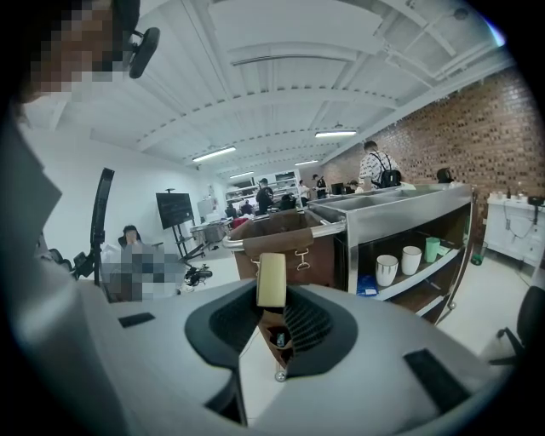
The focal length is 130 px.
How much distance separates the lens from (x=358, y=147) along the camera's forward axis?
121.55 inches

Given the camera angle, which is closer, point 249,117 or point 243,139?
point 249,117

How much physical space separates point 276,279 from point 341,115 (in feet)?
12.305

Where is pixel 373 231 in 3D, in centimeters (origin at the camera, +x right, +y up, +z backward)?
(23.4, -3.7, -25.2)

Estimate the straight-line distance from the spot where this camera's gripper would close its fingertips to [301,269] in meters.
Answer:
0.224

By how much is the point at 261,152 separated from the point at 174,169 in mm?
2780

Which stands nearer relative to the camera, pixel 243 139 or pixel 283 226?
pixel 283 226

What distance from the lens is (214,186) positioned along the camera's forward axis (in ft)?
14.302

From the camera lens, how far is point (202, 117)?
6.368 feet

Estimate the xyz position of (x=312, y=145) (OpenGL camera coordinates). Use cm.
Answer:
(133.7, 238.3, -393.1)

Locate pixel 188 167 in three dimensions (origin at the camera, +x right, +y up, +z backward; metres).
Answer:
(-2.864, 1.639, -3.764)

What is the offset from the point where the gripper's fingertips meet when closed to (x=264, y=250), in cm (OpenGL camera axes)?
(-1.1, -2.6, -17.3)

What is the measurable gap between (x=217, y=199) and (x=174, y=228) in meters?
1.928

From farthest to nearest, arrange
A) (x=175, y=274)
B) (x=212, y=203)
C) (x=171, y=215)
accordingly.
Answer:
1. (x=212, y=203)
2. (x=171, y=215)
3. (x=175, y=274)

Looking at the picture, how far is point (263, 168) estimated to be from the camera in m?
4.395

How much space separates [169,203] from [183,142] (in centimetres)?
150.9

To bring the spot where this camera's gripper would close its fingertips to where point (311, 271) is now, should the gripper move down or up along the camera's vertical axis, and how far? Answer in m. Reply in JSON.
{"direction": "down", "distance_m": 0.096}

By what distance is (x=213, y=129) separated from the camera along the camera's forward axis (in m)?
2.398

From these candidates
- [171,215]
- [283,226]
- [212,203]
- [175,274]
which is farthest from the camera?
[212,203]

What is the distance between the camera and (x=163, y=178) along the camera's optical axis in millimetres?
2617

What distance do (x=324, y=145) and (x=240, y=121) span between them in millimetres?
2985

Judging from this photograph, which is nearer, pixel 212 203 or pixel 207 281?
pixel 207 281

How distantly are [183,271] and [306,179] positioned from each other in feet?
14.408

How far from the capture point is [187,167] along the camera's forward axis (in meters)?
3.705

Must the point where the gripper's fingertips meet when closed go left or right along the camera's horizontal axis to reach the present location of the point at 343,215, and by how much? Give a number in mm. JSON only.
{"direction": "right", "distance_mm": 167}

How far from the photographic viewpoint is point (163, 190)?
2.615 meters

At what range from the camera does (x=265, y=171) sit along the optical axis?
14.519 ft
